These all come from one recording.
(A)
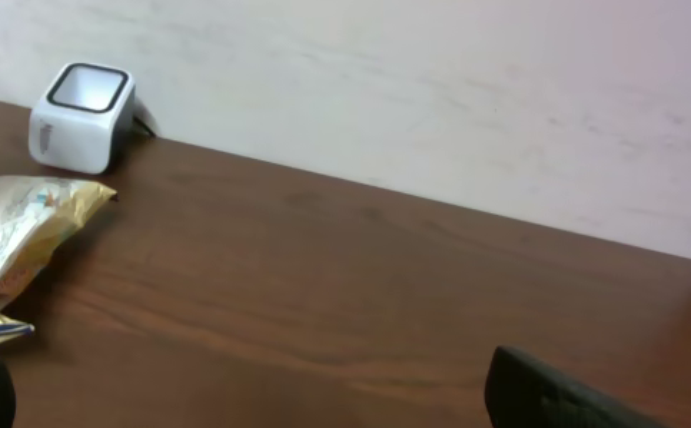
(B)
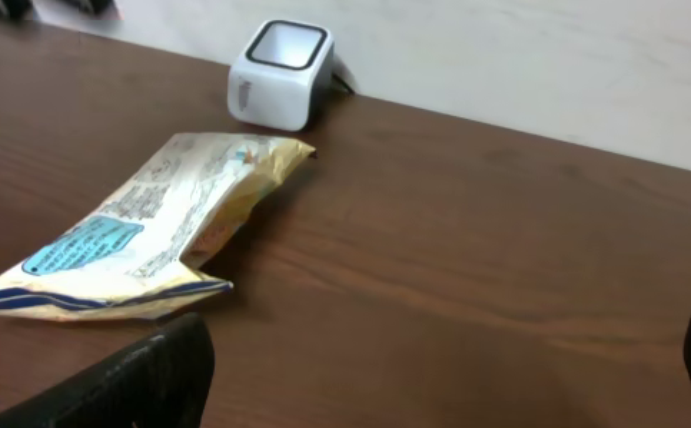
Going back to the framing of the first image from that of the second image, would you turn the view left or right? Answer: Right.
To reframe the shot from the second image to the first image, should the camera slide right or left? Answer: Right.
